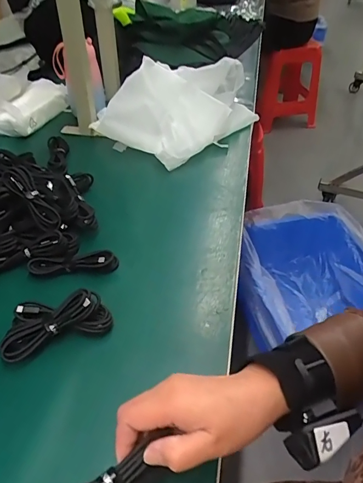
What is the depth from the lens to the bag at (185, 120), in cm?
76.2
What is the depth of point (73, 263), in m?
0.50
